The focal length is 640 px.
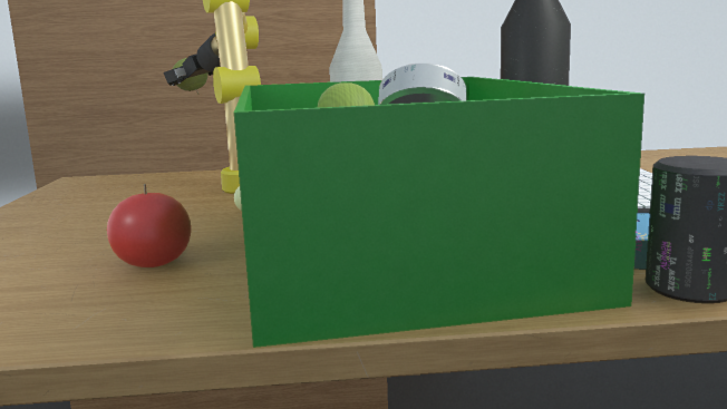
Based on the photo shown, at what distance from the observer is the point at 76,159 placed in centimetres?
163.1

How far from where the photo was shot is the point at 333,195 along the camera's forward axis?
1.481 feet

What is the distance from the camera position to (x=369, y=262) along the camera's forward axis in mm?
467

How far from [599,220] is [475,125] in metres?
0.127

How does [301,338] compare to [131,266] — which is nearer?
[301,338]

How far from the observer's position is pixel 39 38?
1.560 m

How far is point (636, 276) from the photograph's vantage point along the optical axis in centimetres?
57.5

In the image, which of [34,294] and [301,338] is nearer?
[301,338]

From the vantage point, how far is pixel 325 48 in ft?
5.282

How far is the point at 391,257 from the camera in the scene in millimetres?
469

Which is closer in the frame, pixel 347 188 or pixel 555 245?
pixel 347 188

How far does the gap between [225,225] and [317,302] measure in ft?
1.212

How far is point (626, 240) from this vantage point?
49.7cm

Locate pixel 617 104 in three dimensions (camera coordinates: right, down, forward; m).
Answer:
(0.188, -0.074, 0.470)

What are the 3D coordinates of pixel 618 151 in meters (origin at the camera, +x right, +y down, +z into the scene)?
(0.192, -0.040, 0.479)

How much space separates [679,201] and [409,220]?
0.219 m

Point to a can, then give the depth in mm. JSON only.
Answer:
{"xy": [698, 227], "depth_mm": 495}

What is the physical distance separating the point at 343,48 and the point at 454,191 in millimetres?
488
